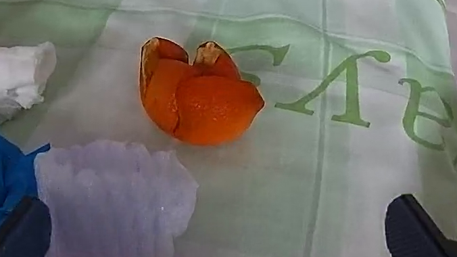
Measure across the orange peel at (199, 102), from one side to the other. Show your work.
Actual size ≈ 4.8 cm
Opposite edges: (197, 144), (204, 43)
Size in pixels = sqrt((204 - 197)^2 + (144 - 43)^2) = 101 px
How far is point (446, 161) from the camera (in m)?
0.198
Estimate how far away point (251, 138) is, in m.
0.199
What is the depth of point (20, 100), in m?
0.201
